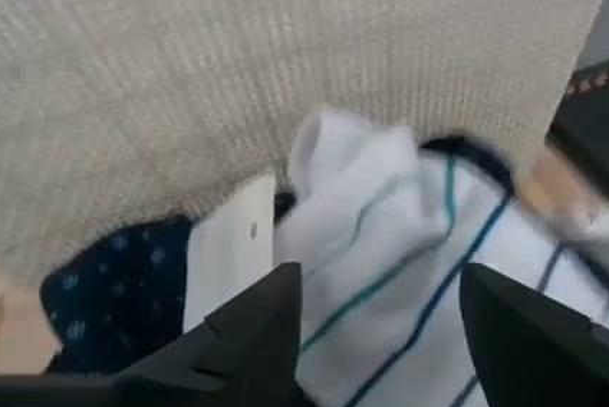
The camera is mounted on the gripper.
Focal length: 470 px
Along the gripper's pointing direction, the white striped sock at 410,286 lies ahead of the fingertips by 0.8 cm.
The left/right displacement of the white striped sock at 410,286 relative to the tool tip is 0.7 cm to the right.
